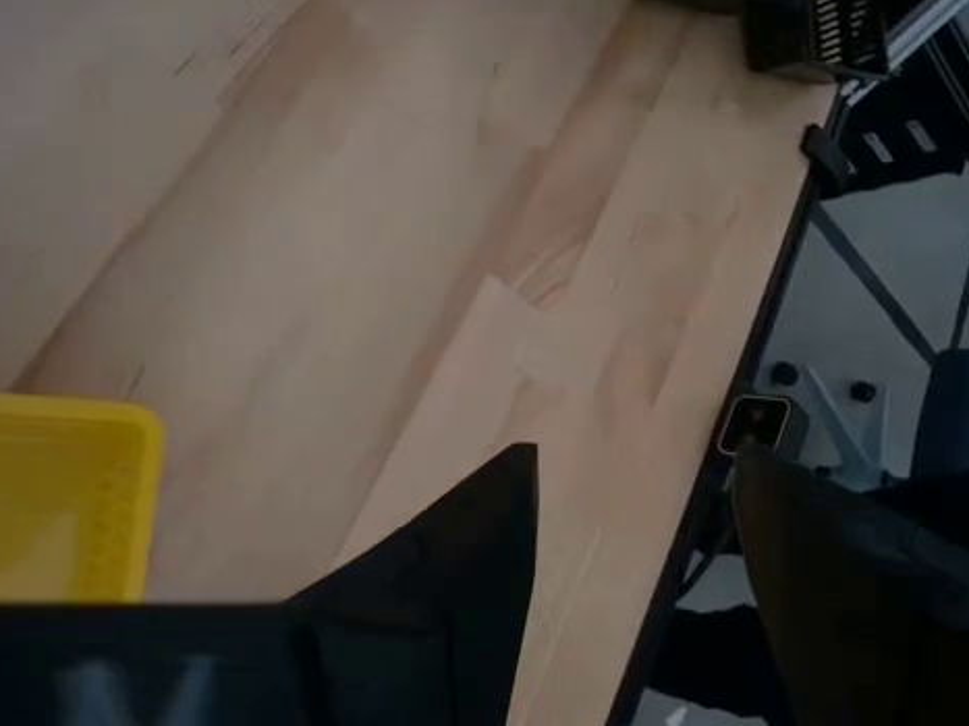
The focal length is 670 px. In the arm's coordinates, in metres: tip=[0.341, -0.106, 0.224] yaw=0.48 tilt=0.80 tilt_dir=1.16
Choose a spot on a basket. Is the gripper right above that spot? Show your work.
Basket: at (17, 500)
Where the gripper would land: (269, 453)
Gap right in the image ≈ -0.084 m
Gap up in the image ≈ -0.016 m
Image right, in the arm's axes = (cos(yaw), sin(yaw)) = (cos(0.48), sin(0.48)) = (0.887, 0.462)
Image up, in the arm's axes = (-sin(yaw), cos(yaw)) = (-0.462, 0.887)
Move = gap right × image right + gap up × image up = -0.084 × (0.887, 0.462) + (-0.016) × (-0.462, 0.887) = (-0.067, -0.053) m
New position = tip + move = (0.341, -0.106) + (-0.067, -0.053) = (0.274, -0.159) m
Length of the move = √((-0.067)² + (-0.053)²) = 0.085 m
Lined up (within 0.02 m)? 0.085 ≥ 0.02, so no
